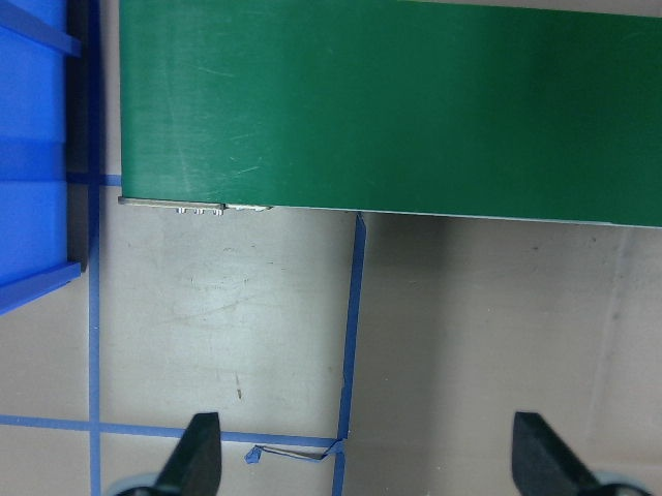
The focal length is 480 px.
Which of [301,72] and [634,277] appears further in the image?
[634,277]

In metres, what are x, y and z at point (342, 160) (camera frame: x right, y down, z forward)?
(0.007, -0.066, 0.356)

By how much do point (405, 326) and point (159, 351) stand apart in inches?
9.19

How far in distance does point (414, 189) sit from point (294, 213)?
122 mm

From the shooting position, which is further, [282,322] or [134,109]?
[282,322]

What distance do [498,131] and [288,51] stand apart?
0.164 metres

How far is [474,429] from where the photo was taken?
46.7 centimetres

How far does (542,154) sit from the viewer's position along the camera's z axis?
1.174 ft

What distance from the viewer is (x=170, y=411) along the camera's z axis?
463 millimetres

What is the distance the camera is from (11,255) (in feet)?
1.148

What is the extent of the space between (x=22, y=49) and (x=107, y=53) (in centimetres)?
7.8

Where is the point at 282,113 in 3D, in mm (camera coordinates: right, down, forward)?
(-37, -100, 351)

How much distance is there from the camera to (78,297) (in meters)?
0.444

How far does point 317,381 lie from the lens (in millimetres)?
459

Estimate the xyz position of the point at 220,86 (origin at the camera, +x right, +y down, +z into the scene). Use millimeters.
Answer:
(-82, -119, 347)

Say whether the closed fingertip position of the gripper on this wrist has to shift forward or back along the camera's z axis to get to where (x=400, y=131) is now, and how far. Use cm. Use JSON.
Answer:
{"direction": "forward", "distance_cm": 19.3}

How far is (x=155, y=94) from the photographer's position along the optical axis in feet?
1.140

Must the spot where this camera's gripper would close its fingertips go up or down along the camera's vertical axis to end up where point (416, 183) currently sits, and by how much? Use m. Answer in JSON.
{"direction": "up", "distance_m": 0.107}

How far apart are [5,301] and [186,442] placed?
28.4 cm

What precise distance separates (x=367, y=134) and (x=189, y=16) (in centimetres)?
15.1

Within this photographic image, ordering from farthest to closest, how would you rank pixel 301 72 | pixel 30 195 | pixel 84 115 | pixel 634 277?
pixel 634 277, pixel 84 115, pixel 30 195, pixel 301 72

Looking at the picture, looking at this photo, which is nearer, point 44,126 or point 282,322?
point 44,126

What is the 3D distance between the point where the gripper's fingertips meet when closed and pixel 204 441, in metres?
0.058

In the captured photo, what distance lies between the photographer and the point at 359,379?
45.8 cm

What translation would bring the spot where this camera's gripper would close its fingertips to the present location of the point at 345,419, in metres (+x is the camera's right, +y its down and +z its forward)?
(-0.001, 0.106, 0.304)

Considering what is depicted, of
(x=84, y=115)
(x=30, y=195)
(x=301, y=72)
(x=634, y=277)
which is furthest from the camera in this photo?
(x=634, y=277)

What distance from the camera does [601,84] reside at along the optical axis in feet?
1.154
